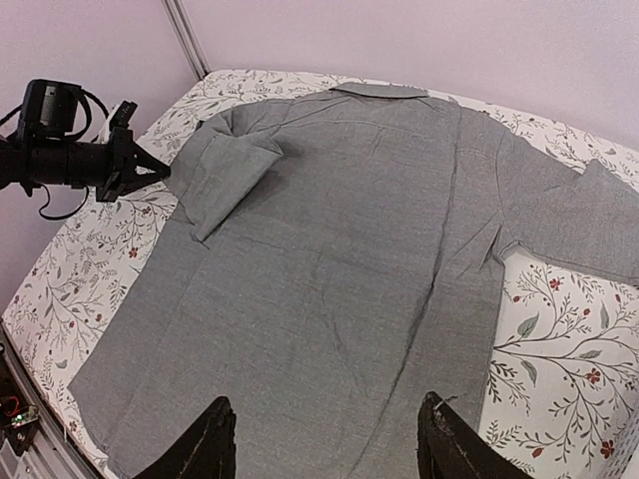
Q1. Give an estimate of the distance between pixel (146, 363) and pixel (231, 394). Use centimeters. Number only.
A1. 11.4

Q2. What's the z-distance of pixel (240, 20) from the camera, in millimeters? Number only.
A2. 583

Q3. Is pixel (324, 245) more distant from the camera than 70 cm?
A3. no

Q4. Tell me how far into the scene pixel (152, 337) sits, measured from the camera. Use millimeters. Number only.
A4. 349

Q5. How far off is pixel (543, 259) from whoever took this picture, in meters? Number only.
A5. 0.315

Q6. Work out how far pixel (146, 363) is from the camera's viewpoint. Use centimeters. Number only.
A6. 33.1

